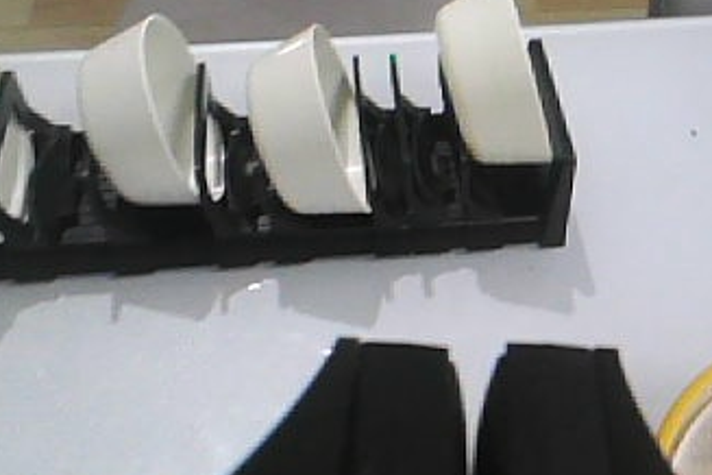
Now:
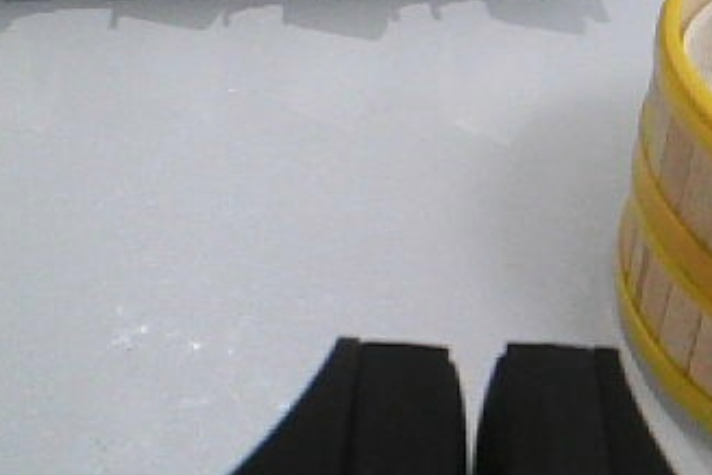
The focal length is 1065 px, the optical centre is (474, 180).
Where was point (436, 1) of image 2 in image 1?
[429, 271]
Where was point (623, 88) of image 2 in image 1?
hidden
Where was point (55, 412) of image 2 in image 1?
out of view
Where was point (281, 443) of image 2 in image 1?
on the gripper
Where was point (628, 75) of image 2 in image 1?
hidden
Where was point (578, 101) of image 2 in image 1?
hidden
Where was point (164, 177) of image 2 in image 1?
out of view
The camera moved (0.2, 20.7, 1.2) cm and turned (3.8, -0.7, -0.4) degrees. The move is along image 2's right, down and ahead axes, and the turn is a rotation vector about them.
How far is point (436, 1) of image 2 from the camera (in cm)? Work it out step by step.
Match in image 1: (429, 271)
Lens distortion: small
Corrected for the turn = (429, 271) rotated by (-3.8, 0.7, 0.4) degrees = (441, 342)
Disparity in y = 342 - 1 = 341 px
Pixels from centre = 342 - 180 = 162 px
Depth = (focal length * move down - pixels from centre * move ahead) / disparity = (1065 * 20.7 - 162 * 1.2) / 341 = (22045.5 - 194.4) / 341 = 21851.1 / 341 = 64.1 cm
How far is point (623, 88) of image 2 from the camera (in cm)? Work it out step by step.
Match in image 1: hidden, so can't triangulate
Depth by eye ~ 58.0 cm
